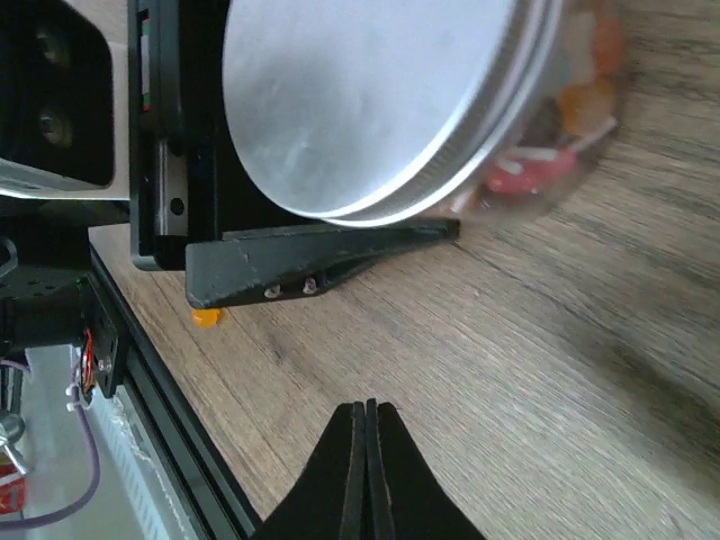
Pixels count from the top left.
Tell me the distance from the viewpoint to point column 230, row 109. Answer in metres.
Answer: approx. 0.115 m
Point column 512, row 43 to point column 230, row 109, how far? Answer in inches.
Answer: approx. 3.0 in
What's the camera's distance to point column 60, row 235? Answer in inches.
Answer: approx. 8.8 in
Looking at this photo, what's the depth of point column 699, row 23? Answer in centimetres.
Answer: approx. 10.1 cm
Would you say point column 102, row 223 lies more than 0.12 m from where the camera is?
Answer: yes
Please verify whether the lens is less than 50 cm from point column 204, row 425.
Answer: yes
